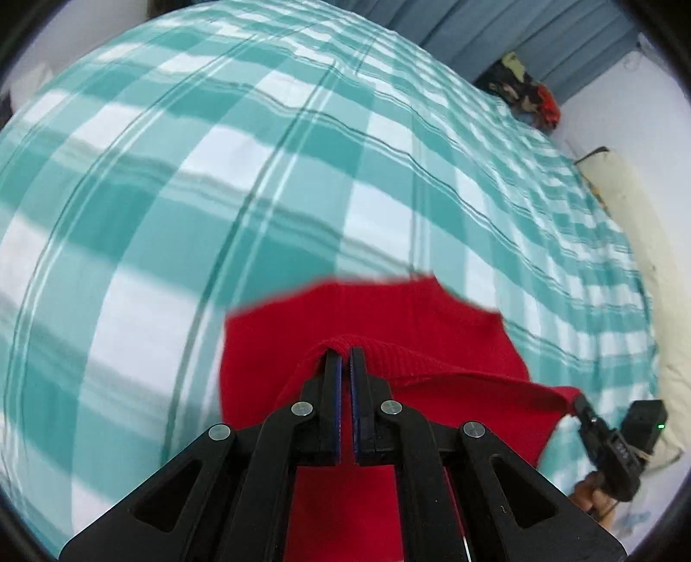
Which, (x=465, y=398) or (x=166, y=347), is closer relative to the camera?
(x=166, y=347)

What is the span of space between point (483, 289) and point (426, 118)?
34.5cm

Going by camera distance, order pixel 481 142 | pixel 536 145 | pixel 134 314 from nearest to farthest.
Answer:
1. pixel 134 314
2. pixel 481 142
3. pixel 536 145

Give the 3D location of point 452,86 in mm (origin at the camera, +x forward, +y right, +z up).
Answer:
(716, 406, 728)

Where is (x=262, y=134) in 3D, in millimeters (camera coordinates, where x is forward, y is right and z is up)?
(231, -80, 152)

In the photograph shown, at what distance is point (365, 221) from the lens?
0.24 metres

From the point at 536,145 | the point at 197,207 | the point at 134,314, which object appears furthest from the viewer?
the point at 536,145

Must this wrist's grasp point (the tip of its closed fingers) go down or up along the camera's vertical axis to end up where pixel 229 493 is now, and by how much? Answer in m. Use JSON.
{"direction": "down", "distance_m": 0.018}

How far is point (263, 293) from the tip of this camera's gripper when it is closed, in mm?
78

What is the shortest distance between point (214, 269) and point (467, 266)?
27.3 cm

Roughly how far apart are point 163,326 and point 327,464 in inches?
5.37

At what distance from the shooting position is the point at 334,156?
26.1 cm

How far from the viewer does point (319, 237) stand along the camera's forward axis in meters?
0.21

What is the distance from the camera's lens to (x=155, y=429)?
11.6cm

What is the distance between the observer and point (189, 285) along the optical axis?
0.518 feet

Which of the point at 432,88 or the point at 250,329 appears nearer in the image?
the point at 250,329

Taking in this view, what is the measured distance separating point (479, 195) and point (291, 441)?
46.2 cm

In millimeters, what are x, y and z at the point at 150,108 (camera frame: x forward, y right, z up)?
(183, -205, 190)

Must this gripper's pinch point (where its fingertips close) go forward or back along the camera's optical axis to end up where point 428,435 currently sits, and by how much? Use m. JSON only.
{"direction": "back", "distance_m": 0.069}

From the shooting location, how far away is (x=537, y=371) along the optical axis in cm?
31.8

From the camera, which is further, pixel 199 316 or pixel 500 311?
pixel 500 311

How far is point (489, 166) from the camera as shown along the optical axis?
493mm

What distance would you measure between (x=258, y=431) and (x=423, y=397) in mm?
132

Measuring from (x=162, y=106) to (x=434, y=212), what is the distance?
341mm

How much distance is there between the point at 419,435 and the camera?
62mm

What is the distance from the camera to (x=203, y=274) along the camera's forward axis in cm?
16.5

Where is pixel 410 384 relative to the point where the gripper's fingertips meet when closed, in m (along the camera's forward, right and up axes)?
(0.028, 0.044, -0.027)
